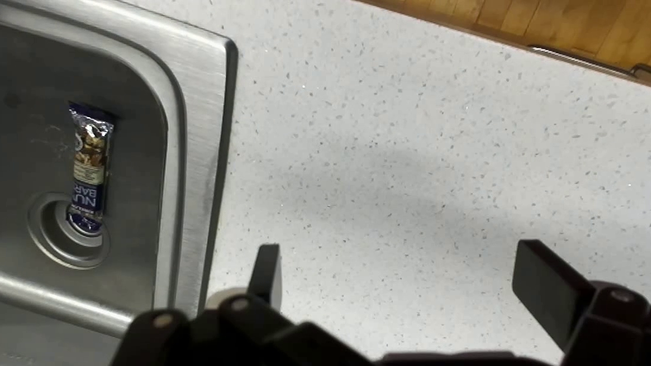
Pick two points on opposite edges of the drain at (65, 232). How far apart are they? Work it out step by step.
Physical span ≈ 11.3 cm
Endpoints: (32, 203), (99, 263)
Span in pixels = √((99 − 32)² + (263 − 203)²) = 90 px
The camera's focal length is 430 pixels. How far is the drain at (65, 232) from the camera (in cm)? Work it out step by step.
Depth = focal length × physical span / span in pixels = 430 × 11.3 / 90 = 54.0 cm
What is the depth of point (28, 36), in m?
0.446
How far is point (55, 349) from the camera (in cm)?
57.1
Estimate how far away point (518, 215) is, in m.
0.318
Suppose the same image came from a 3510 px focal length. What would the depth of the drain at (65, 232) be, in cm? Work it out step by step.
Depth = focal length × physical span / span in pixels = 3510 × 11.3 / 90 = 440.7 cm
